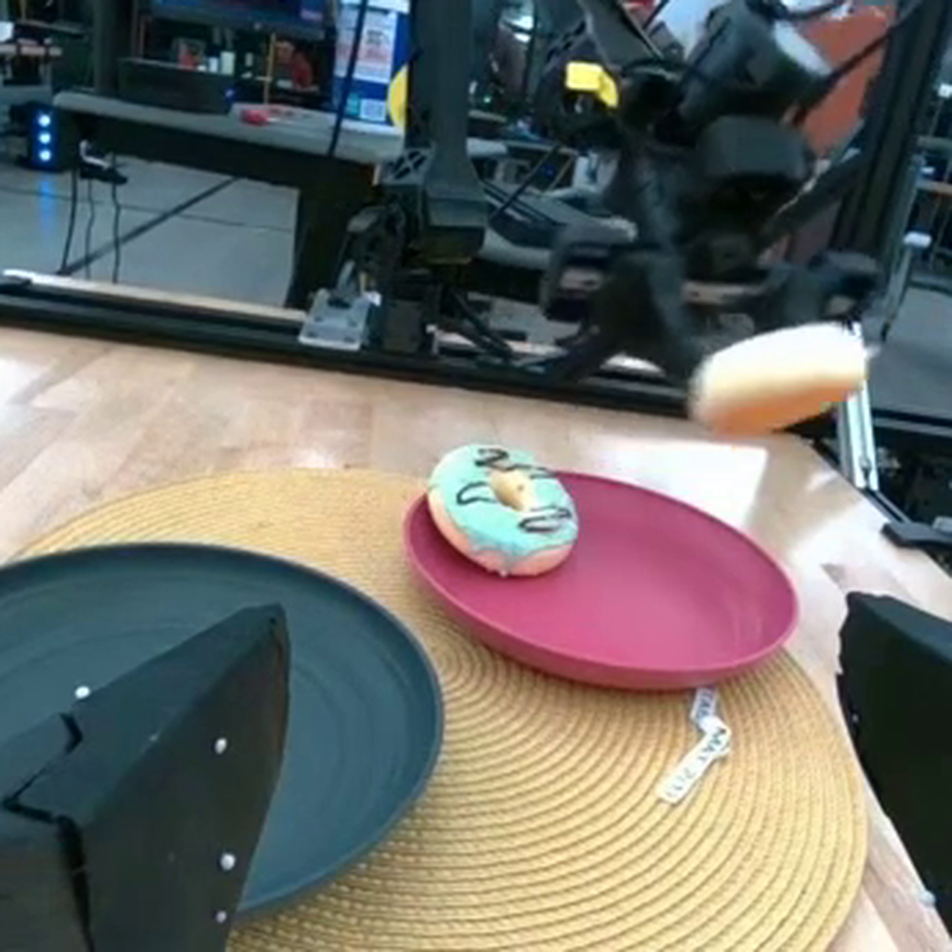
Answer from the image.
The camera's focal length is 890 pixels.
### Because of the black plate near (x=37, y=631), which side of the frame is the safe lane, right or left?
right

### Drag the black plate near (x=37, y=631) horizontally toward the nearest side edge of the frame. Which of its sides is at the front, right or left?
left

